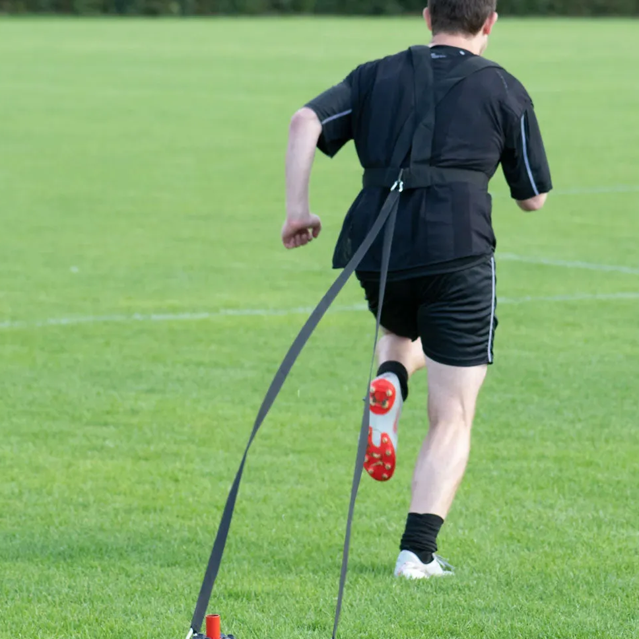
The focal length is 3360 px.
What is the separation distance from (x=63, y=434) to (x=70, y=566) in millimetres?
4272

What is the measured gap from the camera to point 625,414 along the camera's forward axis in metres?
16.7

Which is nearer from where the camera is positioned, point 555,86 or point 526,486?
point 526,486

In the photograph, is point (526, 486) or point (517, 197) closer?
point (517, 197)

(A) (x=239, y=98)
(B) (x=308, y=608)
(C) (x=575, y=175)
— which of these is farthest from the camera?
(A) (x=239, y=98)

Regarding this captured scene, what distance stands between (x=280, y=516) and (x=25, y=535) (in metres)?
1.12

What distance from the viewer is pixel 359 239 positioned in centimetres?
1110

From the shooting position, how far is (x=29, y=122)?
174 ft

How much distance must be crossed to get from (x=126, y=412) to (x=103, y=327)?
15.4 feet

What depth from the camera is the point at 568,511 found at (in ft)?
42.7

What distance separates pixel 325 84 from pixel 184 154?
817 inches

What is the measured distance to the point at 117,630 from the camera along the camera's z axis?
33.2 feet

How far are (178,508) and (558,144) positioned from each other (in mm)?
34310

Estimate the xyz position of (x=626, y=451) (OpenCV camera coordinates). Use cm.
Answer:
(138, 60, 1508)

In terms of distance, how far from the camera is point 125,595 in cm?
1086

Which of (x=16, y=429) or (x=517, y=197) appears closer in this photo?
(x=517, y=197)

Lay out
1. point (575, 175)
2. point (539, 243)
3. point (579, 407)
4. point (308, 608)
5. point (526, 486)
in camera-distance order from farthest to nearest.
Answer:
point (575, 175)
point (539, 243)
point (579, 407)
point (526, 486)
point (308, 608)

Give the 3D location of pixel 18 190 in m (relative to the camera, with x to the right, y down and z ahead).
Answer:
(-3.30, -1.42, 36.87)

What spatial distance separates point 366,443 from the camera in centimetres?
1037

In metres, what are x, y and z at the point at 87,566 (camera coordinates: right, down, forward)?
(-0.80, 0.85, 11.57)

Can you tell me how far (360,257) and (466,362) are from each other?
128cm

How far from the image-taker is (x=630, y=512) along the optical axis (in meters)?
13.0

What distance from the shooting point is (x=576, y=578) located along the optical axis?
36.9 feet
